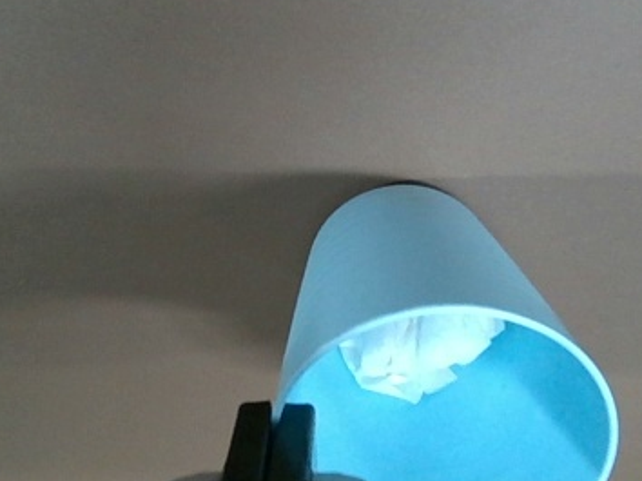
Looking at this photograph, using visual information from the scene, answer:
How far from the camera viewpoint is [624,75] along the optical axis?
197 millimetres

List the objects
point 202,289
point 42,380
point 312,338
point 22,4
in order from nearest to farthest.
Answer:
point 312,338 < point 22,4 < point 202,289 < point 42,380

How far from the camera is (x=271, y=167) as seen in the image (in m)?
0.214

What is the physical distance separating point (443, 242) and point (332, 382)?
0.211 feet

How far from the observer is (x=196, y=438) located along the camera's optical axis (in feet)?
0.898

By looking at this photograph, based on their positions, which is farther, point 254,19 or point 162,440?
point 162,440

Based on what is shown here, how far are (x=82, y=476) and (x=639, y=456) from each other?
218 millimetres

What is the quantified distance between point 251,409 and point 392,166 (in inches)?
3.49

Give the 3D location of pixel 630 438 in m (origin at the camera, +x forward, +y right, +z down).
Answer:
(0.272, 0.118, 0.075)

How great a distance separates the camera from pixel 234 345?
0.250 meters

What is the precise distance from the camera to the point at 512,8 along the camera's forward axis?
0.187 metres

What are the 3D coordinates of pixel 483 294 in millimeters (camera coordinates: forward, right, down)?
(147, 34, 11)

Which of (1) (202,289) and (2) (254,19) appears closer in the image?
(2) (254,19)

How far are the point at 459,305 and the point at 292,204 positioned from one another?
91 mm

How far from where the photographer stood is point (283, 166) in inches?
8.41

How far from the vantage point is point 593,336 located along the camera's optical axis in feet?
0.808

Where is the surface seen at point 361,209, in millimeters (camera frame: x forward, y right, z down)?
(207, 12, -9)

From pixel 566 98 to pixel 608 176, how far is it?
30 mm

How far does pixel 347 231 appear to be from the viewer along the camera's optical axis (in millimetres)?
196

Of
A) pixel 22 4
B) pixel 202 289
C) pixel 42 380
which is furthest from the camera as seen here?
pixel 42 380

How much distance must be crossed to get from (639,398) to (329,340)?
0.168 m

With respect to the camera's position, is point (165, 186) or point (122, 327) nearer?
point (165, 186)

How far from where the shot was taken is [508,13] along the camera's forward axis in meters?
0.188
